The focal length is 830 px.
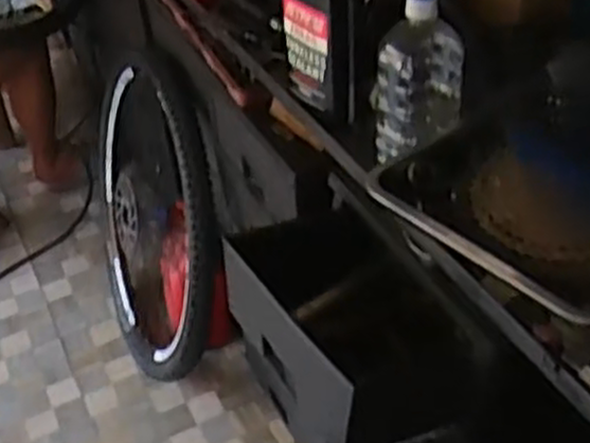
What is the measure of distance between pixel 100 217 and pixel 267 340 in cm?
128.4

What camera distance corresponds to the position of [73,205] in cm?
231.1

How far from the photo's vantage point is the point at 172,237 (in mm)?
1734

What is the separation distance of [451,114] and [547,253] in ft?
0.784

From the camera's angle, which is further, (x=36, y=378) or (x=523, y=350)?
(x=36, y=378)

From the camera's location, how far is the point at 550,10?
1.079 m

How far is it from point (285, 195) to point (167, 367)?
0.626m

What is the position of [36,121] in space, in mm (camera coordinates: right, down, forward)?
(-681, -264, 2166)

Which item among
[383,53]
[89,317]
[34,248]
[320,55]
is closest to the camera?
[383,53]

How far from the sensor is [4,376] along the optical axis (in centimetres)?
184.5

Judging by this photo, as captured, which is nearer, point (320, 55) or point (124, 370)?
point (320, 55)

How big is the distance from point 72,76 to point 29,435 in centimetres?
135.5

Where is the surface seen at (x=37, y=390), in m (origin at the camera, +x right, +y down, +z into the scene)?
(-0.566, 0.371, 1.807)

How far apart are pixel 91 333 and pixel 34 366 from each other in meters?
0.150

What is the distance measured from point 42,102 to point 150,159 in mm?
404

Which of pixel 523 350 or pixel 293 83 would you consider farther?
pixel 293 83

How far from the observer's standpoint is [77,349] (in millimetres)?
1898

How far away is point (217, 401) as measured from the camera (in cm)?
178.2

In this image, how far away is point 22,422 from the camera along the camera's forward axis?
5.759 feet

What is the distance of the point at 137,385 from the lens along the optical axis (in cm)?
183.8

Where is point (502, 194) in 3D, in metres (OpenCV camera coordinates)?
(0.193, -0.025, 0.784)

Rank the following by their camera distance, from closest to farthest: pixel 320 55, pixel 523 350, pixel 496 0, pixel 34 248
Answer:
1. pixel 523 350
2. pixel 320 55
3. pixel 496 0
4. pixel 34 248

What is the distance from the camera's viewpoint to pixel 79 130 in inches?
97.07
